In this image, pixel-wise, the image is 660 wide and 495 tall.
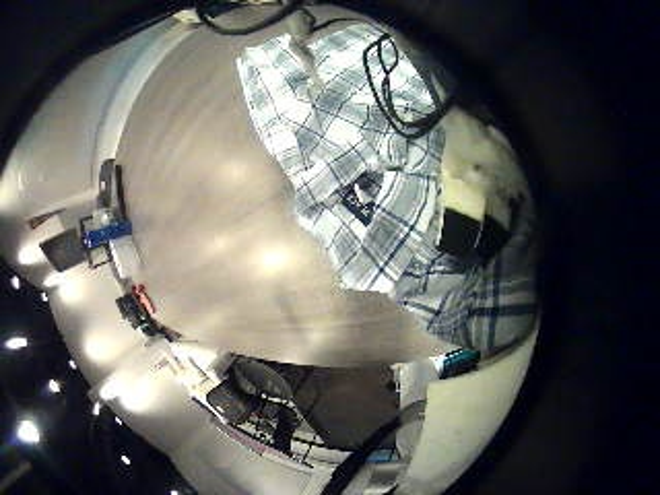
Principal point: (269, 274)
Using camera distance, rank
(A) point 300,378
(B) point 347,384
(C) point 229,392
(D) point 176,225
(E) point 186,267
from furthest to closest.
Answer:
(A) point 300,378
(B) point 347,384
(C) point 229,392
(E) point 186,267
(D) point 176,225

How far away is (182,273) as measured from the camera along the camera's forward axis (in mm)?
402

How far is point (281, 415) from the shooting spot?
3.467 feet

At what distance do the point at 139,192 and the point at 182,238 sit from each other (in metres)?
0.346

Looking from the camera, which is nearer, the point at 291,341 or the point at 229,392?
the point at 291,341

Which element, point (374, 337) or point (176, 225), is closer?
point (374, 337)

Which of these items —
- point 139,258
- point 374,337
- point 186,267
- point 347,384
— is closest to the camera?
point 374,337

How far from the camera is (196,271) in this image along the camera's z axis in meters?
0.356

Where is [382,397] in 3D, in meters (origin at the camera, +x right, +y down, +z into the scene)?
(1.190, 1.288, 1.085)

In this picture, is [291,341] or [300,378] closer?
[291,341]

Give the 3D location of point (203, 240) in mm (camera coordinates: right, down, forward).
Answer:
(-137, -72, 303)

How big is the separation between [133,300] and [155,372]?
75.12 inches

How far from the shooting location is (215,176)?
0.229m

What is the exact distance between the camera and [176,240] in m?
0.361

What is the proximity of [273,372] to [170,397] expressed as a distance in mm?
3748

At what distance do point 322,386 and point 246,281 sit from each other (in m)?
1.835

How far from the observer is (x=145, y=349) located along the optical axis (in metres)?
3.286

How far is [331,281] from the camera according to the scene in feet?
0.656

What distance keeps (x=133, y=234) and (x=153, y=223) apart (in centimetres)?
32.6

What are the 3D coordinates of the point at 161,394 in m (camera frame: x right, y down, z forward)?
(-2.587, 2.923, 2.605)

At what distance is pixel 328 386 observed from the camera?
1.397 meters

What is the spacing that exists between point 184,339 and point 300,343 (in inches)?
94.41

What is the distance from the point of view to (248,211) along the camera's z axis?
8.81 inches
